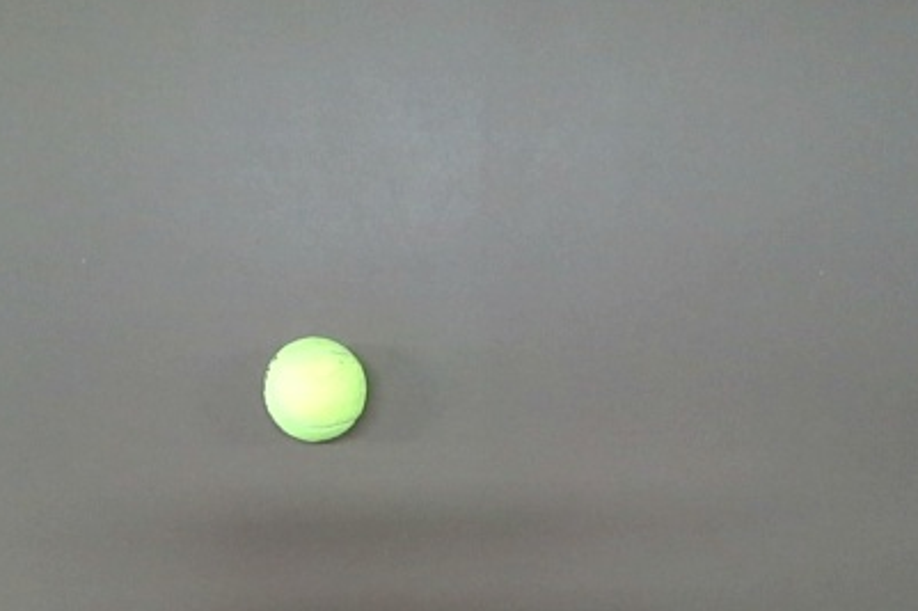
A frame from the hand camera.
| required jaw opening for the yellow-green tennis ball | 6.4 centimetres |
